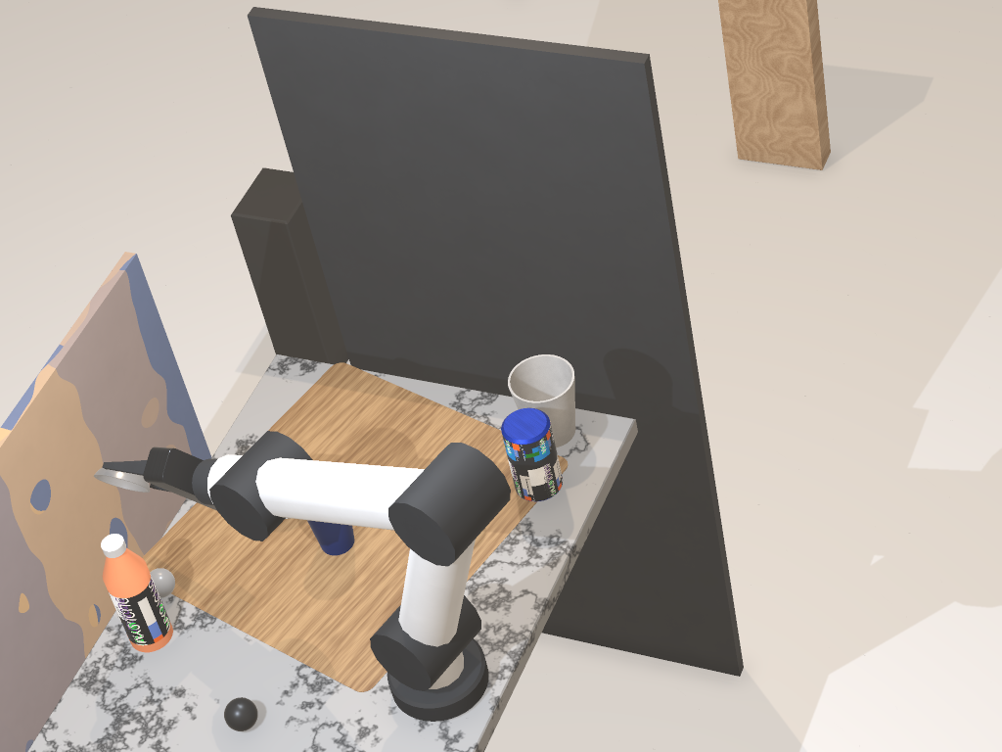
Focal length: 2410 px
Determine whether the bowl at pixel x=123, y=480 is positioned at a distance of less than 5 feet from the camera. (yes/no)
no
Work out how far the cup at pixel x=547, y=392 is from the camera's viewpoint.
10.9 feet
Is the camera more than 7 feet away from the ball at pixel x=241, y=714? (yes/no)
yes
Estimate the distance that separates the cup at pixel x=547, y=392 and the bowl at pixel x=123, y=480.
1.9 feet
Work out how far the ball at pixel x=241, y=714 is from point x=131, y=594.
0.7 feet
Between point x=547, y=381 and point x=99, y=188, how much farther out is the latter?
6.2 feet
